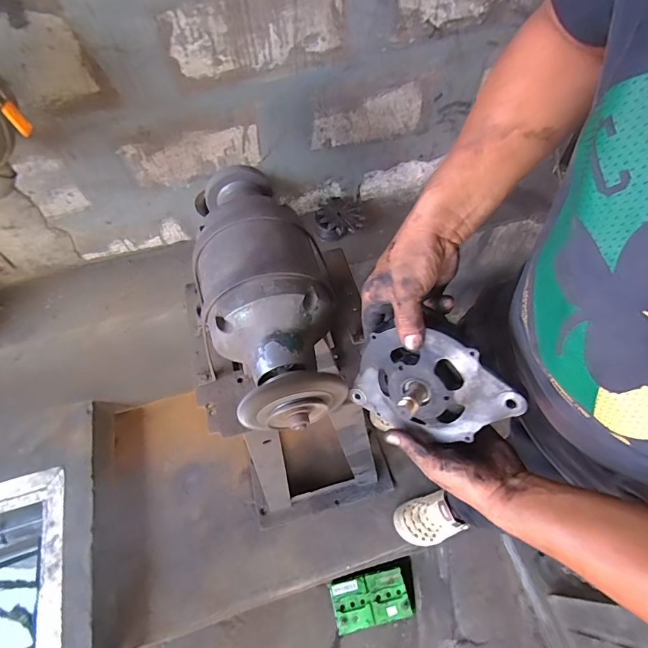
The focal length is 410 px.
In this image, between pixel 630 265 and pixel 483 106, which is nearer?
pixel 630 265

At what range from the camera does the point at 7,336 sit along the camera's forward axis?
99.5 centimetres

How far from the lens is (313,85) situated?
857 mm

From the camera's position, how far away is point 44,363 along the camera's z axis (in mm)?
1066

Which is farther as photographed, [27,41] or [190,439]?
[190,439]

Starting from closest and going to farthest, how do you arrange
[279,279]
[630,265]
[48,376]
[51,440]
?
[630,265]
[279,279]
[48,376]
[51,440]

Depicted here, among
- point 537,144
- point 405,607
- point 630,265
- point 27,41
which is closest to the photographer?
point 630,265

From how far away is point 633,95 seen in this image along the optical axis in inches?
8.62

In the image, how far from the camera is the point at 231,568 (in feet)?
3.796

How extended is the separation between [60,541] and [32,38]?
46.59 inches

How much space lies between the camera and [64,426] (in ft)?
4.211

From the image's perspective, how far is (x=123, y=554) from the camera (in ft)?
3.650

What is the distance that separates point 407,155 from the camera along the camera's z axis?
1.080m

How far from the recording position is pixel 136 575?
1.101 meters

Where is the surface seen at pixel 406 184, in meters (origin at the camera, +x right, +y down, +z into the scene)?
(0.237, -0.398, 1.162)

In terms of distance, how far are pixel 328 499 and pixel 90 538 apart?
66.4cm

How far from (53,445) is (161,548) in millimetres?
473

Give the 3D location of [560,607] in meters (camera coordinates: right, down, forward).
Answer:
(0.594, 0.713, 1.018)

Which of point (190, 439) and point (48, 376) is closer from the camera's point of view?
point (48, 376)

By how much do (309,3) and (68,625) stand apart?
4.918 ft

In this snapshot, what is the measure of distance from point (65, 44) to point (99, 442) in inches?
42.53

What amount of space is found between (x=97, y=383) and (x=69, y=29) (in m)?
0.914

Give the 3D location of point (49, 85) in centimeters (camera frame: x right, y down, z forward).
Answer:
(-49.2, -42.7, 72.5)
